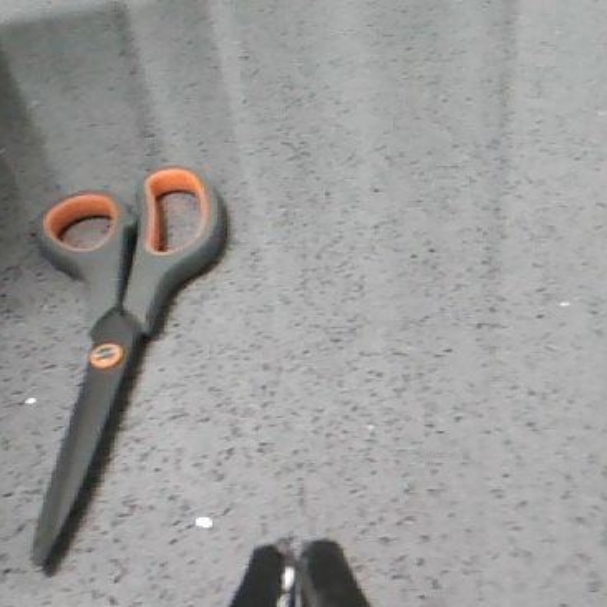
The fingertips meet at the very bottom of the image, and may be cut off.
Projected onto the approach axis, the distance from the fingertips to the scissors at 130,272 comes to 0.215 meters.
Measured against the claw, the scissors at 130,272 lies left.
